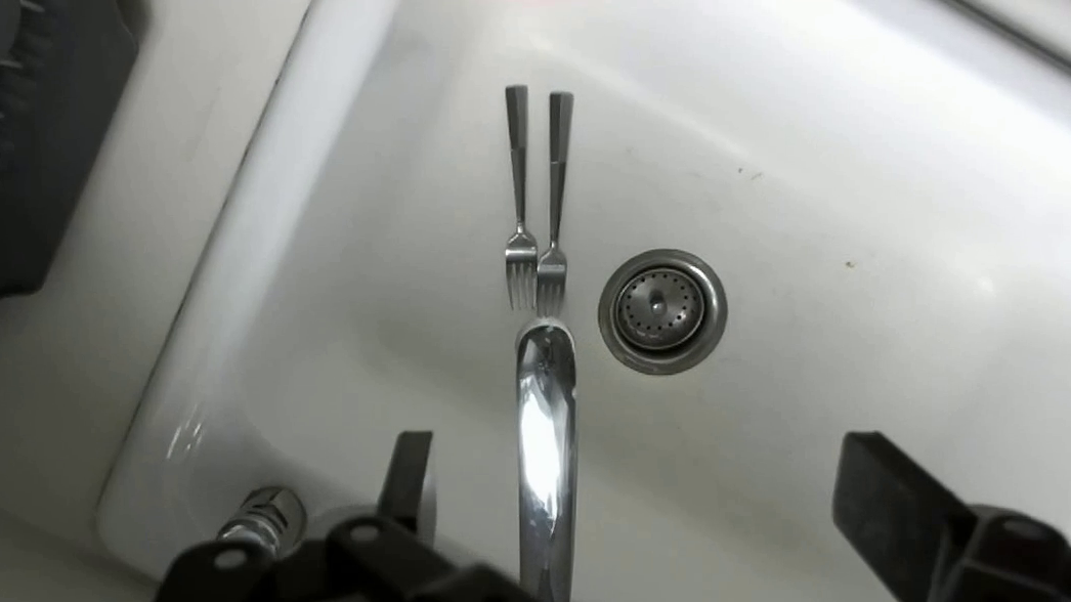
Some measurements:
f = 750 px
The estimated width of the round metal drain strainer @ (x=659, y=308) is 0.077 m.
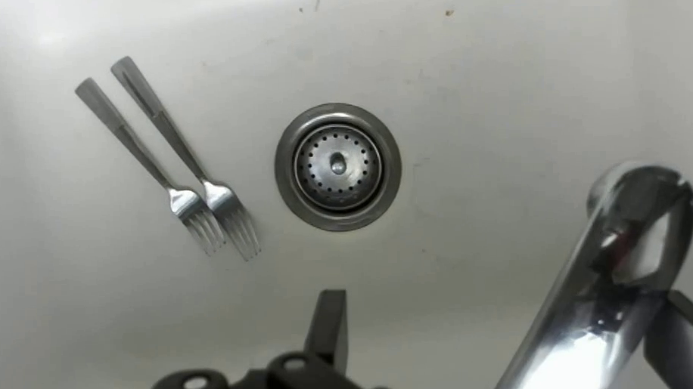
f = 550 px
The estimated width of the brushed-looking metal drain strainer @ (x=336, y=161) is 0.114 m.
